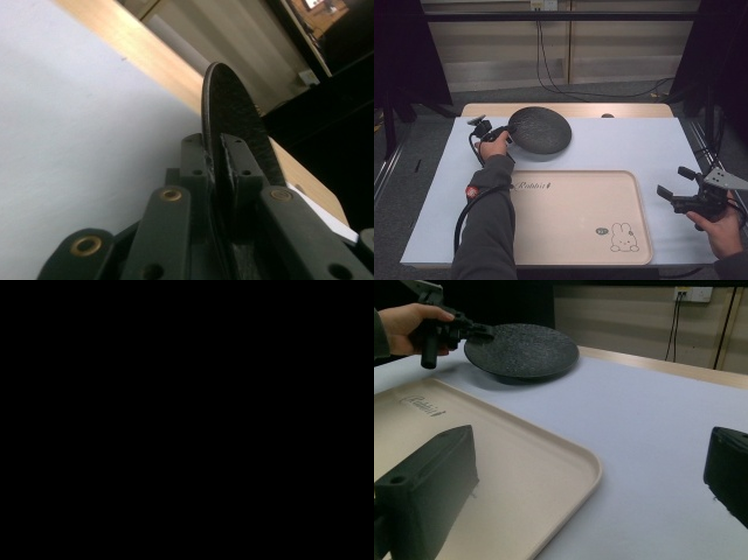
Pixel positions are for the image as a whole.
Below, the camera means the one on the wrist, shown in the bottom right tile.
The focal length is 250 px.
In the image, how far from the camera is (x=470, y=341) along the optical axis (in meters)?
0.49

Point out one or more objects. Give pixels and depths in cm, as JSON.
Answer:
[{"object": "plate", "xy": [520, 350], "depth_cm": 50.9}]

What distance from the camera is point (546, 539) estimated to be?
18.3cm

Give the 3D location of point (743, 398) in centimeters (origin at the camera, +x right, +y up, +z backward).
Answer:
(24.2, 2.9, -32.8)

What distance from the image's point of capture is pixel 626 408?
33.2 cm

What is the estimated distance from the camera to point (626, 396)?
35.9cm

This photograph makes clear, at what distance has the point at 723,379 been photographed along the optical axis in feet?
1.38

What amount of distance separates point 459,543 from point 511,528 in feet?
0.13

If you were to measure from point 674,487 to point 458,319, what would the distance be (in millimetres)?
430

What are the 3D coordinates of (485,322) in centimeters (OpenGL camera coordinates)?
(-31.6, 41.0, -106.9)

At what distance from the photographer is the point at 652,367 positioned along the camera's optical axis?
47.5 cm

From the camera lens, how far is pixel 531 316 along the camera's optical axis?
1.27m

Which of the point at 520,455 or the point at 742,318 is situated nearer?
the point at 520,455

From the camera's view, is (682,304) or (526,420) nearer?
(526,420)

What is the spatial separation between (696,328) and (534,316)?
0.85 meters

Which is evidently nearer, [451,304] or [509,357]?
[509,357]

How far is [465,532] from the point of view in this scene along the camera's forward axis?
20.2 cm

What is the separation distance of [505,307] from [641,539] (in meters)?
1.15
